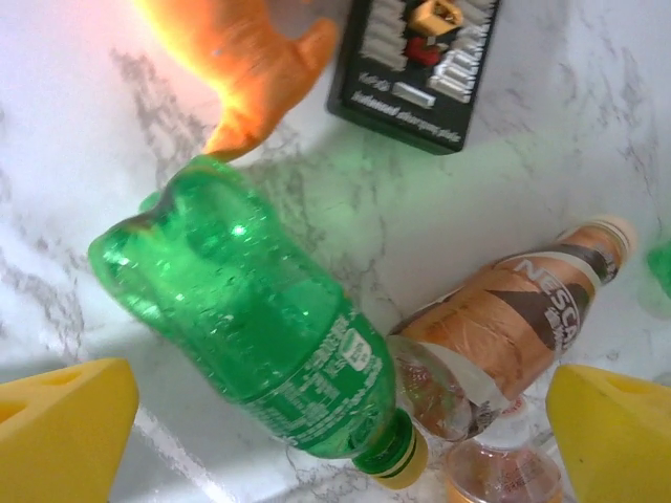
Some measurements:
Which direction should a lid resting on the brown bottle at pixel x=472, y=350 be shifted in the image to cover the green plastic bottle at pixel x=206, y=266 instead, left or right? Answer: Left
Suppose the brown bottle at pixel x=472, y=350 and the green plastic bottle at pixel x=206, y=266 swapped spots. In the image, which side of the green plastic bottle at pixel x=206, y=266 would the brown bottle at pixel x=472, y=350 then be on: right or left? Answer: Left
Once the picture is rotated 180 degrees, which would have the larger top-origin y pixel value, the brown bottle at pixel x=472, y=350 or the green plastic bottle at pixel x=206, y=266? Answer: The green plastic bottle
